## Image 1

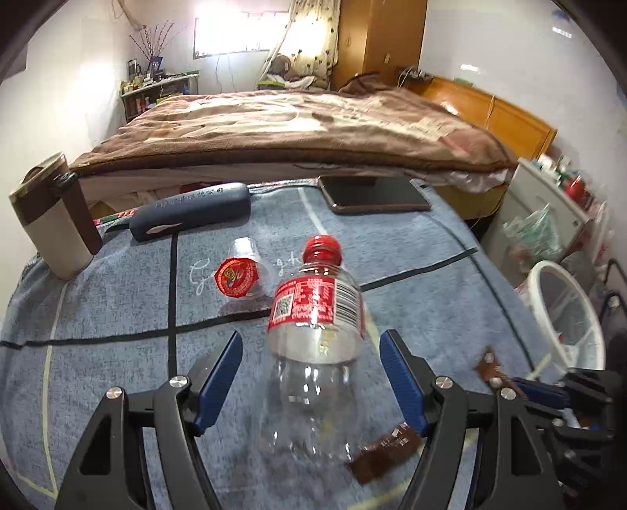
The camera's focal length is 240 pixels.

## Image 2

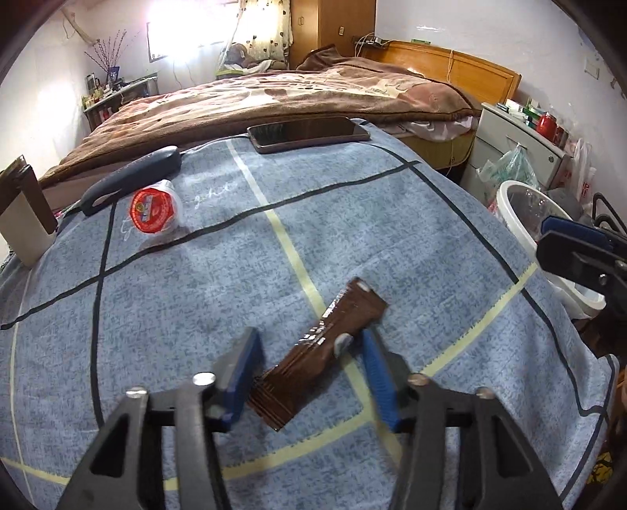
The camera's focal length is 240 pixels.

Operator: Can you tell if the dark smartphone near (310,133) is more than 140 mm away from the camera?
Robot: yep
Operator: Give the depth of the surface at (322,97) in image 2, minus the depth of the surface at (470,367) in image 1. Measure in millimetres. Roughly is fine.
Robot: 566 mm
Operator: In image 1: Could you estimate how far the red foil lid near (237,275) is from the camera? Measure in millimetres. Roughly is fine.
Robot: 182 mm
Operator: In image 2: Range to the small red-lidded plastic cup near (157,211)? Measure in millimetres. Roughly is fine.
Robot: 163 mm
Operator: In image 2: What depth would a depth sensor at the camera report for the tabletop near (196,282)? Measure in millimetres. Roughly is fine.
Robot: 146 mm
